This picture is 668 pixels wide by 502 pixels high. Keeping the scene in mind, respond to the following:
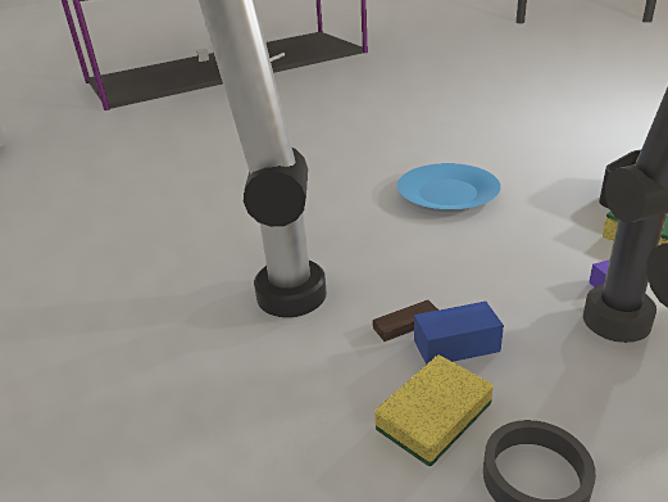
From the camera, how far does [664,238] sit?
2.580 ft

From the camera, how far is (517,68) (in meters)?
1.555

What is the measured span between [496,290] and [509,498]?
1.050 ft

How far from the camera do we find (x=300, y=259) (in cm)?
73.5

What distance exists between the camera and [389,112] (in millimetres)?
1350

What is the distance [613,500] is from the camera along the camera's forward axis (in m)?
0.515

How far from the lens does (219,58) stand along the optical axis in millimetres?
601

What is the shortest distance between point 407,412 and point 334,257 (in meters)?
0.332

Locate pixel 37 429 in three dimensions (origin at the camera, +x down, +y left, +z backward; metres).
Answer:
(0.189, 0.315, -0.625)

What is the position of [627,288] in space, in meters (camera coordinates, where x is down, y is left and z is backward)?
(0.041, -0.322, -0.652)

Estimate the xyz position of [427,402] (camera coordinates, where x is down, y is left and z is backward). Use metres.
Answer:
(0.150, -0.092, -0.585)

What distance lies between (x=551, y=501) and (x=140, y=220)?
76.4 cm

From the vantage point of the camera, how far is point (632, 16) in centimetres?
193.7

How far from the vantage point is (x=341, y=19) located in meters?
2.194

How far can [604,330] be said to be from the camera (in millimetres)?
676
